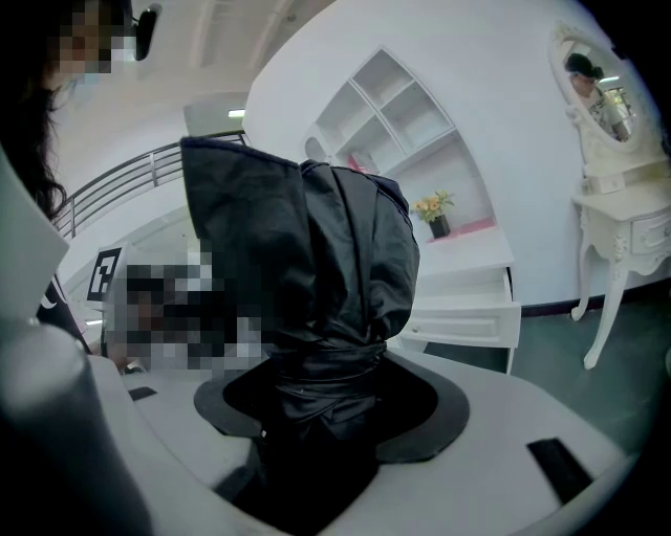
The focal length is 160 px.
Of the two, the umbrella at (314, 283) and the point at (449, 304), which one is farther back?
the point at (449, 304)

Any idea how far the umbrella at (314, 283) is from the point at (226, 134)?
roughly 344.6 cm

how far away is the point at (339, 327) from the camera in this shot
roughly 7.6 cm

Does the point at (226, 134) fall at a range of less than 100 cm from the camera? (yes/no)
no

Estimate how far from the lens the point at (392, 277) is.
roughly 9.0 cm

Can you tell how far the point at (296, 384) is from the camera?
roughly 7.4 cm

